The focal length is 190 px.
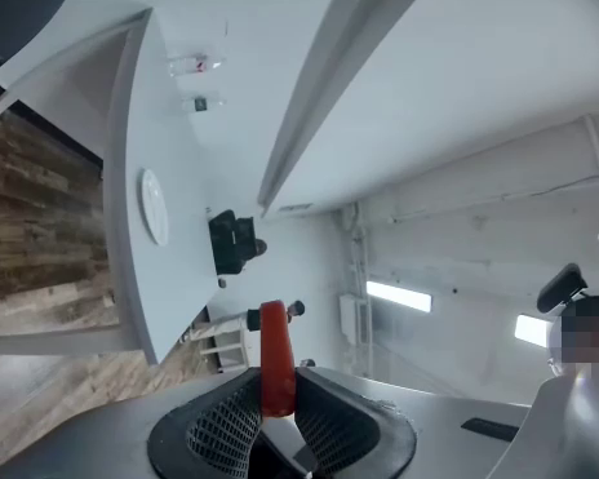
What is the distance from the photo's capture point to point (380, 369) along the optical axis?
135.90 inches

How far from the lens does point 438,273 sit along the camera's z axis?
228.1 cm

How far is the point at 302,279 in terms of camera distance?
153.41 inches

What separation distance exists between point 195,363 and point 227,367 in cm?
146.7

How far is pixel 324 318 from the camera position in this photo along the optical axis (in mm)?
3932

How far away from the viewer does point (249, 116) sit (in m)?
1.087

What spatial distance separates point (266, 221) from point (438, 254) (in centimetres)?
292.4

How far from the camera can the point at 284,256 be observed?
12.650ft

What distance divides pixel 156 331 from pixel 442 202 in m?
2.552

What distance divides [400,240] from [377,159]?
62.44 inches

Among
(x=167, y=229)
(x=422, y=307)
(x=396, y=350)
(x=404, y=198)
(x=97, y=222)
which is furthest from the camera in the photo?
(x=396, y=350)

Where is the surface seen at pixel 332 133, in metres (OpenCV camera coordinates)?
(0.212, -0.661, 1.188)

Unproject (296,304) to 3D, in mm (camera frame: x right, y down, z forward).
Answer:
(-36, 979, 2864)

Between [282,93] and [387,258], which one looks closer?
[282,93]

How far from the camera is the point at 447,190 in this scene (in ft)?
6.170

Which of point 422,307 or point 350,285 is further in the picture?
point 350,285

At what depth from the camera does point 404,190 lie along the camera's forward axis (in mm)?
2464
